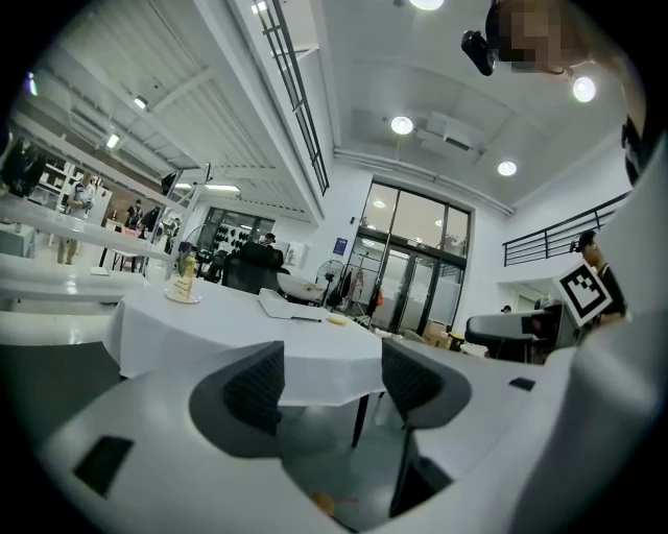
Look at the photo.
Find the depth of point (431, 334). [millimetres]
Approx. 3315 millimetres.
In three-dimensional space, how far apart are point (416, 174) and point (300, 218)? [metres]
Approx. 3.783 metres.
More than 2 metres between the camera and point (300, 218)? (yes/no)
Yes.
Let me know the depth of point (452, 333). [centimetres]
Approx. 331.8 centimetres.
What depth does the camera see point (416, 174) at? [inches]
Approx. 161.2 inches.
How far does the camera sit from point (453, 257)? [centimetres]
Approx. 411.1 centimetres.
